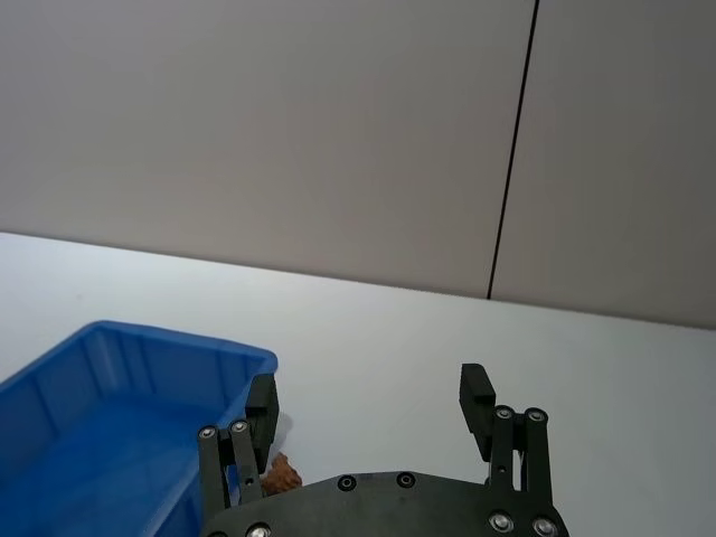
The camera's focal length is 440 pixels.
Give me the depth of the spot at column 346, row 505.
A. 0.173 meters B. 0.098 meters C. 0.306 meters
B.
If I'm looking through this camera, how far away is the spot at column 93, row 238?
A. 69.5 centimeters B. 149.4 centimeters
A.
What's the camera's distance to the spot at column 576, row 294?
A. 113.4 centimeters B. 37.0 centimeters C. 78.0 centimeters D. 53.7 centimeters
D.
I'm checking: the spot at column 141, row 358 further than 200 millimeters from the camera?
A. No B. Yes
B.
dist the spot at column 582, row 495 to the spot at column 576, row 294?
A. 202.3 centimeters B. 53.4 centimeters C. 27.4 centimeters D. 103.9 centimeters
C.
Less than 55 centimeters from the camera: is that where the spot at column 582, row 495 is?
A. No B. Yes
B.
